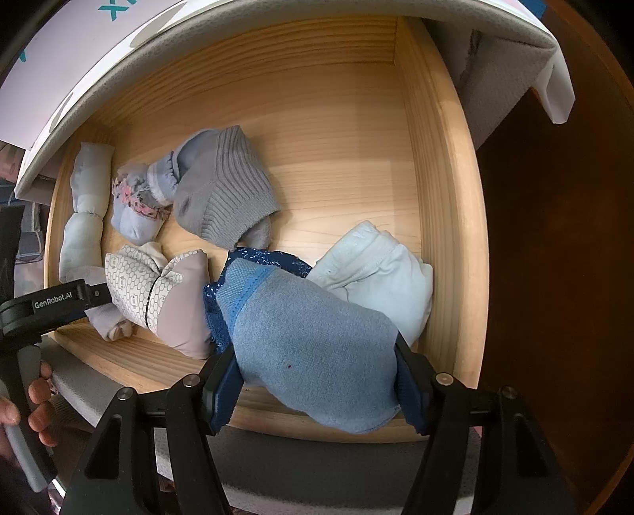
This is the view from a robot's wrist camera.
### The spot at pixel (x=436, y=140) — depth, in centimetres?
14.6 centimetres

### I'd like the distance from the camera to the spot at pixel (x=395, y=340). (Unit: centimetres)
10.0 centimetres

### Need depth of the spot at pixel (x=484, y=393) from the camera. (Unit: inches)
2.6 inches

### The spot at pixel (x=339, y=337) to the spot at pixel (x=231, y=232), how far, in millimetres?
153 millimetres

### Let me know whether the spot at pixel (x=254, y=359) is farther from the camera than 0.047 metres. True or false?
True

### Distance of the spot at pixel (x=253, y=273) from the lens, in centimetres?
10.6 centimetres

